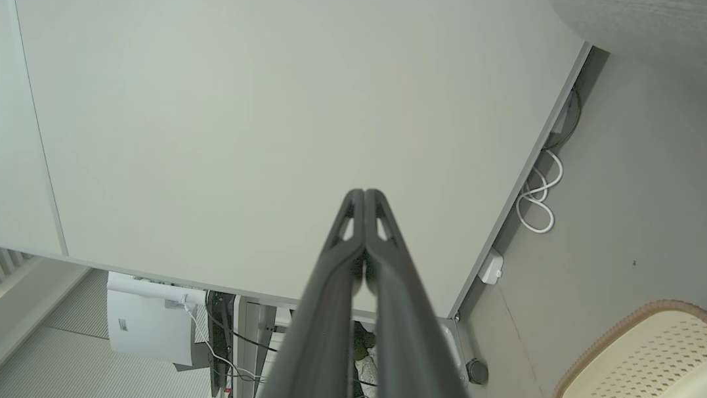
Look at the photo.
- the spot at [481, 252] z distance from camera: 91 cm
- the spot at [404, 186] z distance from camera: 81 cm
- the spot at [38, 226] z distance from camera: 89 cm
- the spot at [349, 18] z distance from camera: 62 cm
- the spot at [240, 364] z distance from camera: 139 cm
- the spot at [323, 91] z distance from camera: 69 cm
